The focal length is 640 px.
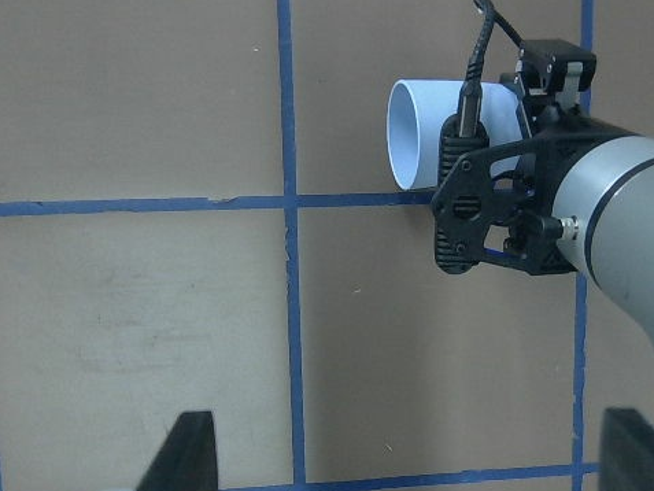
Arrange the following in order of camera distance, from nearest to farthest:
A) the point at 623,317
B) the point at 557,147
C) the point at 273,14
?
1. the point at 557,147
2. the point at 273,14
3. the point at 623,317

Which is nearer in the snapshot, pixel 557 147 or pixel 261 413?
pixel 557 147

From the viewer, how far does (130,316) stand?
513mm

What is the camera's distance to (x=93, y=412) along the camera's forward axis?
0.518 metres

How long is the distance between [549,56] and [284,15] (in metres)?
0.217

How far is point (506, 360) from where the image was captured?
0.529 m

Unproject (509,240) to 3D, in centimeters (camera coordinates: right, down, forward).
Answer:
(10.3, -0.3, 35.9)

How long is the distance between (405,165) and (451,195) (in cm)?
15.6

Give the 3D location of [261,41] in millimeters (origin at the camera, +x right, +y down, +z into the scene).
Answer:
(-50, -155, 498)

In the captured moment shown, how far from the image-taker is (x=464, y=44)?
50.5 centimetres

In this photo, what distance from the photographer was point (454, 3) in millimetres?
501

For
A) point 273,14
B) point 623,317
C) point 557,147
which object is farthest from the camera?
point 623,317

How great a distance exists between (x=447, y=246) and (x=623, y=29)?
291 mm

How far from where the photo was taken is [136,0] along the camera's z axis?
19.33 inches

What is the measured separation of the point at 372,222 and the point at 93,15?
259mm

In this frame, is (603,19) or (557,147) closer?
(557,147)

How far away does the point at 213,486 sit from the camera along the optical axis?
0.142 metres

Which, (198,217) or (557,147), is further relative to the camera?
(198,217)

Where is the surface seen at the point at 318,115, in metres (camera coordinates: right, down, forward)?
(-0.006, -0.101, 0.505)

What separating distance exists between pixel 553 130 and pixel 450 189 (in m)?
0.064

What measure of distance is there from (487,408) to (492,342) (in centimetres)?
5.7

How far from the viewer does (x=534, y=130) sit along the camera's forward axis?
366mm

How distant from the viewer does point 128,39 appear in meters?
0.493
